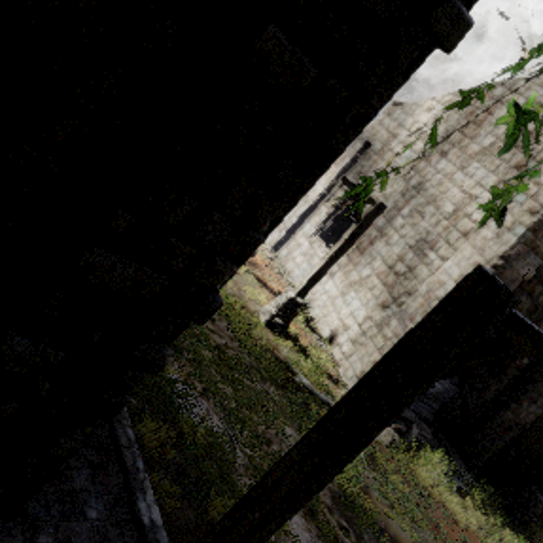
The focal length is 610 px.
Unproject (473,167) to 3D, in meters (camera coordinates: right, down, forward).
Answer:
(6.38, -3.28, 19.07)

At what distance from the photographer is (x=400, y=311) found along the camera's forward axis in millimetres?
18037

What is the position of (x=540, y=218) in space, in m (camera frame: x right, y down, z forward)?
(7.01, -1.38, 15.87)

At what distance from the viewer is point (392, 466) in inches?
604

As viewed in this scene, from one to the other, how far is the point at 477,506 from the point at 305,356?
6.58m

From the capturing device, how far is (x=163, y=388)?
11100 millimetres

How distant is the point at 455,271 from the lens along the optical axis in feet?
56.4

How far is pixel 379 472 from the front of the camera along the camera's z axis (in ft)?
48.3

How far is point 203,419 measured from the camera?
1116cm

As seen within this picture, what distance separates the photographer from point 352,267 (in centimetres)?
2132

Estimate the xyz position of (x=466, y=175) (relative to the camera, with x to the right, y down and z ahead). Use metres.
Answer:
(6.17, -3.06, 19.17)

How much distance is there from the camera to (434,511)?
15.1 meters

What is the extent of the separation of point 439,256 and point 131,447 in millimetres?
12833

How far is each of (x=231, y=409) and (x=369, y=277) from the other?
954 centimetres

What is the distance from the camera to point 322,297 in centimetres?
2180

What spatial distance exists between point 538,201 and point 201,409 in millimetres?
10644
